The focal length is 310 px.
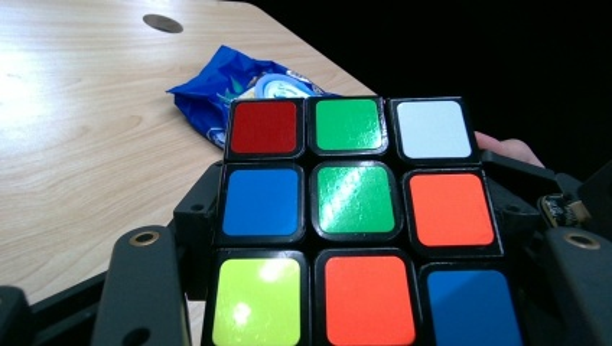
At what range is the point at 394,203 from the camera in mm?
72

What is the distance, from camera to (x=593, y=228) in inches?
4.65

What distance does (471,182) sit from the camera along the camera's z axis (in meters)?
0.074

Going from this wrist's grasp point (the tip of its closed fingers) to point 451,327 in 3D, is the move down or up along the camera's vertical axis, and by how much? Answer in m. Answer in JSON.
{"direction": "down", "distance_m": 0.022}

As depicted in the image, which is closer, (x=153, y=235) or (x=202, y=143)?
(x=153, y=235)

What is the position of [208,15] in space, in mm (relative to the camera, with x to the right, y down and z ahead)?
(-153, -249, 490)

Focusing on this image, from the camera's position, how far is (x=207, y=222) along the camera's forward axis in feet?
0.245

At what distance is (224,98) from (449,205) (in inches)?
10.05

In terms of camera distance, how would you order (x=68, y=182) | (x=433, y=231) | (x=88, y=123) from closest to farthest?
1. (x=433, y=231)
2. (x=68, y=182)
3. (x=88, y=123)

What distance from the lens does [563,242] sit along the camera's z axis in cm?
6.5

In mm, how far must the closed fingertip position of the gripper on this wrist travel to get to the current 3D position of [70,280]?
153

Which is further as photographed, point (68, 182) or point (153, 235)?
point (68, 182)

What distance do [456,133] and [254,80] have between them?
0.294 metres

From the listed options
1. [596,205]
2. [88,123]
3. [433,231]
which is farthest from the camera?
[88,123]

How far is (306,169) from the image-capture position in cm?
8.0

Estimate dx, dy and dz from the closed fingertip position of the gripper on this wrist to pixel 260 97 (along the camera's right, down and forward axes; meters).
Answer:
(-0.053, -0.081, 0.190)

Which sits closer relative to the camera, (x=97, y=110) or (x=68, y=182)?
(x=68, y=182)

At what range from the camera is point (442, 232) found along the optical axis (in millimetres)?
68

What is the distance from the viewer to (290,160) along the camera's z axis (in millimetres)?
79

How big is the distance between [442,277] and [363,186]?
2.6 centimetres

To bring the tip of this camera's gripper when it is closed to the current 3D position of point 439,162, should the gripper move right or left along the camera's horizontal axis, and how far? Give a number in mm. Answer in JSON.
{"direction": "right", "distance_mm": 23}

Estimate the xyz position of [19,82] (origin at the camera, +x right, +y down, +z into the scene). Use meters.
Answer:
(-0.226, -0.071, 0.245)

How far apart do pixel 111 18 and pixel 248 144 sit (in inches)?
15.85

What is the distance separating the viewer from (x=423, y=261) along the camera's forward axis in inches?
2.65

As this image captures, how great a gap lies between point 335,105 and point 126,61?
1.054 ft

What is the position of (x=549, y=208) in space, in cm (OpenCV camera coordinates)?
(10.2, 1.5, 13.0)

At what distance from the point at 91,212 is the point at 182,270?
16.2cm
